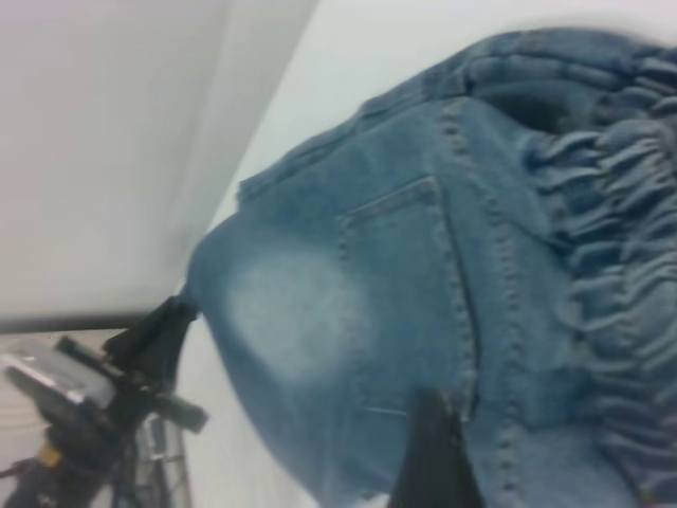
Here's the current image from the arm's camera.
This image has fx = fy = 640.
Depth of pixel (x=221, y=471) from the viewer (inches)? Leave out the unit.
29.8
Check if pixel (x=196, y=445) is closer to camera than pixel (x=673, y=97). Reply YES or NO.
NO
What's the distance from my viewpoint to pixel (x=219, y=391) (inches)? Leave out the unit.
29.5
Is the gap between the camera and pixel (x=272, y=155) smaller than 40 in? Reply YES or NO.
YES
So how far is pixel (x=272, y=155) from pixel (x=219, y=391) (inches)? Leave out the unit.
12.7
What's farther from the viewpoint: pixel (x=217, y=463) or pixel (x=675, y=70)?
pixel (x=217, y=463)
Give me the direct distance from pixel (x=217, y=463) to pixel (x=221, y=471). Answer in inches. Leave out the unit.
0.8
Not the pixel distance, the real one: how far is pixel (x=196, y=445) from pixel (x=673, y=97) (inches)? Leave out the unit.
31.2
